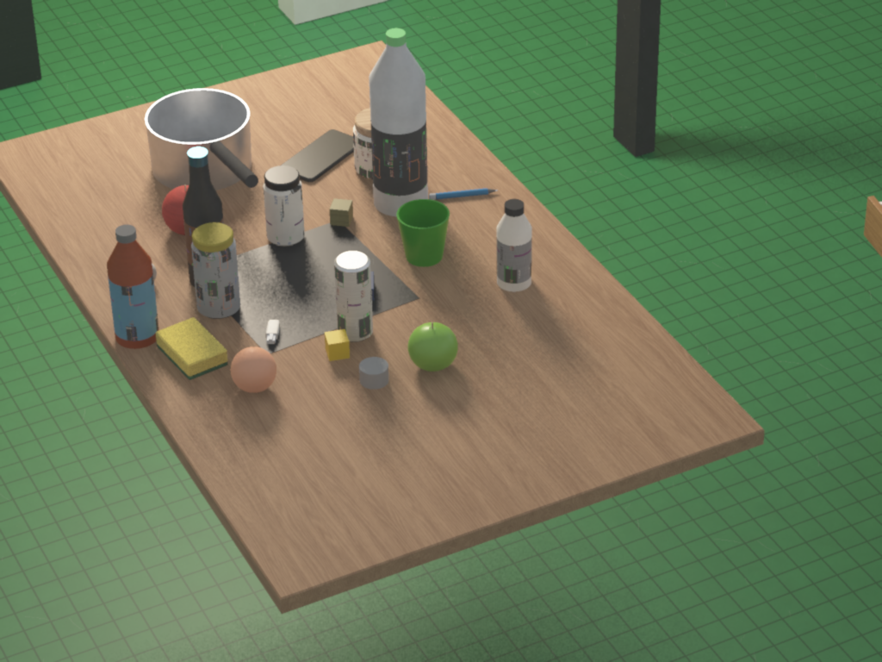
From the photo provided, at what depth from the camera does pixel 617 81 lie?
545.9 cm

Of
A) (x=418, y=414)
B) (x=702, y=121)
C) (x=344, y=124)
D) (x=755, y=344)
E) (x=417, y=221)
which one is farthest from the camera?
(x=702, y=121)

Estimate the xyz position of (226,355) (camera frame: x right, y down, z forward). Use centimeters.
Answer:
(-31.6, 3.6, 362.1)

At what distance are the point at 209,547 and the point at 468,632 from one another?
52.1 centimetres

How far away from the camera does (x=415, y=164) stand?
389.0cm

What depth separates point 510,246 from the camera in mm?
3722

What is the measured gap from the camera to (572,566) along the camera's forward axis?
4.412 meters

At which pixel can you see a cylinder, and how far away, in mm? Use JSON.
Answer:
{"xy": [374, 372], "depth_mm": 3570}

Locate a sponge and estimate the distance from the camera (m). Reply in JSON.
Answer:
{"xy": [191, 348], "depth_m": 3.620}

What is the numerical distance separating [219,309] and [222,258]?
92mm

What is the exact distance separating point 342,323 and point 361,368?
0.106m

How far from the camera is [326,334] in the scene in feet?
11.941

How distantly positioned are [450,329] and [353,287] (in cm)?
15.6

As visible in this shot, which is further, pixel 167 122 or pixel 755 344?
pixel 755 344

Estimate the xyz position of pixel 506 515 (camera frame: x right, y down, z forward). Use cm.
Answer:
(9.0, 25.1, 335.5)

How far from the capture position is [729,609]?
4315mm

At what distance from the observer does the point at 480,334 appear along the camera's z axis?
3684 mm

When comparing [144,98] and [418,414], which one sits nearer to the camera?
[418,414]

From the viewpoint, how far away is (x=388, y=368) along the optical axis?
11.747ft
